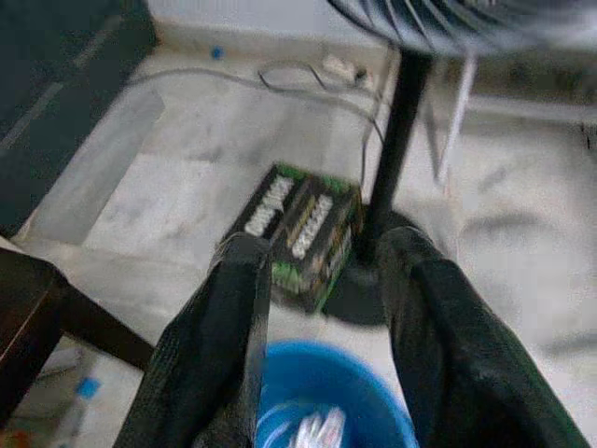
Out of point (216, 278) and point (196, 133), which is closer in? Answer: point (216, 278)
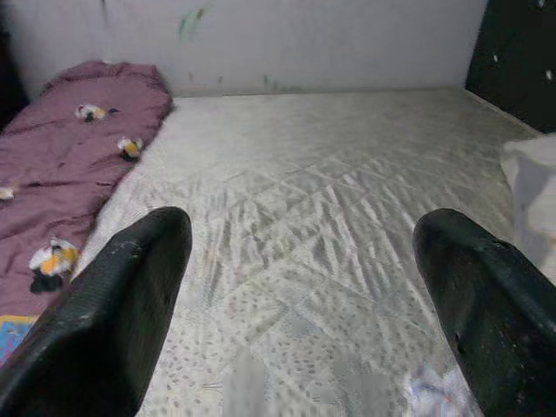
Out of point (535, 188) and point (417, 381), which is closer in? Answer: point (417, 381)
